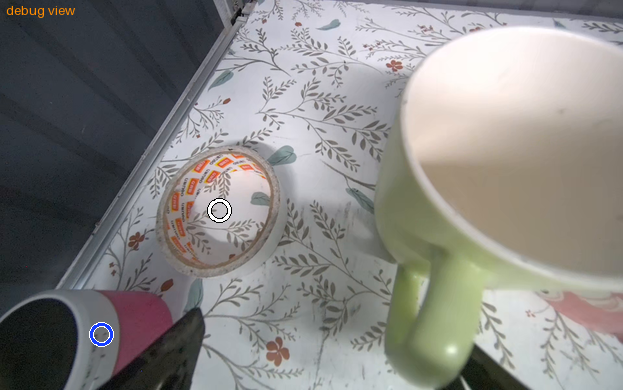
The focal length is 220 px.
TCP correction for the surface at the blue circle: 100 millimeters to the left, then 14 millimeters down
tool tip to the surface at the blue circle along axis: 5 millimeters
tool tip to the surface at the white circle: 118 millimeters
